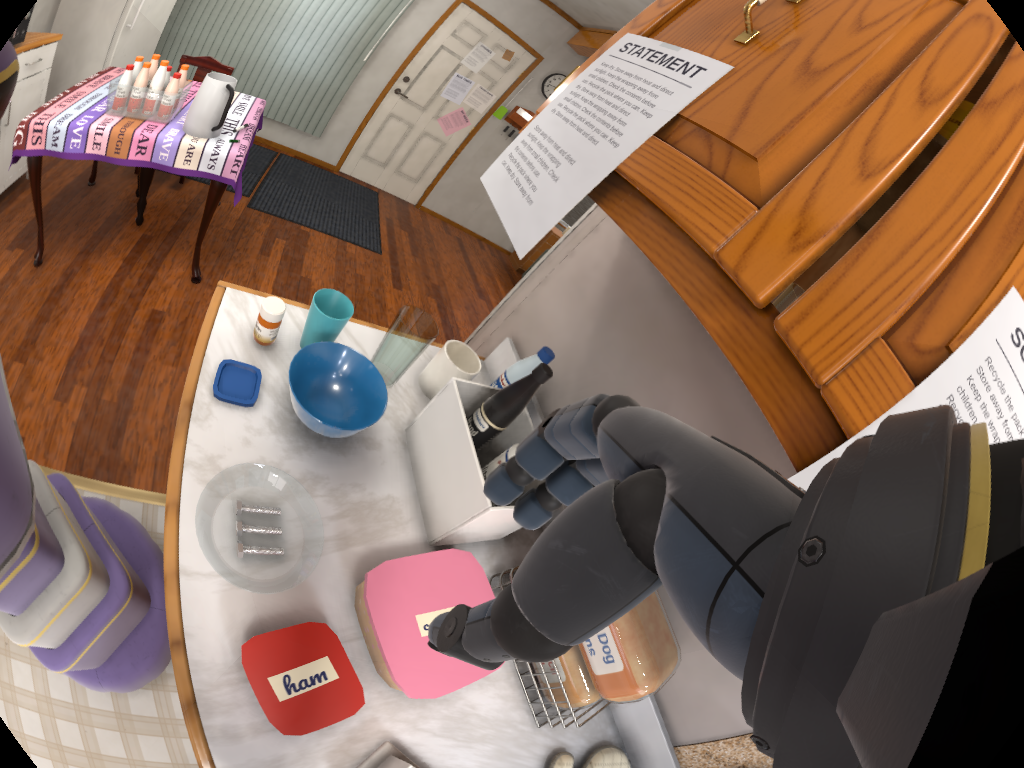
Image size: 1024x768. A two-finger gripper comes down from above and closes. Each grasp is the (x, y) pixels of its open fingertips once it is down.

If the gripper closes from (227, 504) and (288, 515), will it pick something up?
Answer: Yes

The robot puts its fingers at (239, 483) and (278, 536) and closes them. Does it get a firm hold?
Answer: No

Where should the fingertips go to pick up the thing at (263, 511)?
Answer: [[227, 502], [288, 521]]

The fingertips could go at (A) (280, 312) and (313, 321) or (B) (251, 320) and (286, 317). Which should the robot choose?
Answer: B

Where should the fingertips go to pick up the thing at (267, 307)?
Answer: [[252, 314], [286, 325]]

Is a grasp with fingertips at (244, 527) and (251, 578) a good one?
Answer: No

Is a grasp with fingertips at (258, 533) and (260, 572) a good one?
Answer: No

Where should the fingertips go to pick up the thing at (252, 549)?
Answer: [[231, 553], [287, 549]]

